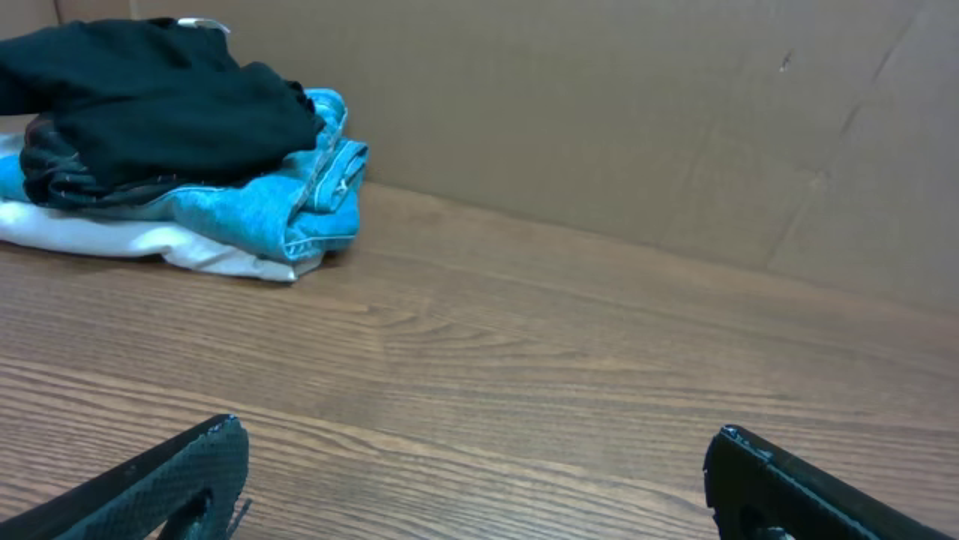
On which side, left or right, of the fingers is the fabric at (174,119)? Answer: left
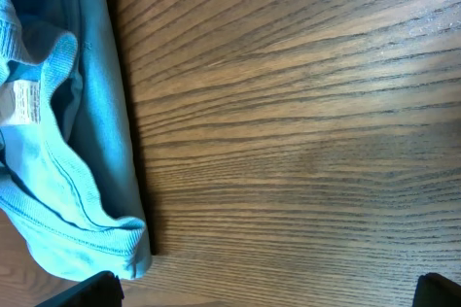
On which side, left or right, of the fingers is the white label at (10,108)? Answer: left
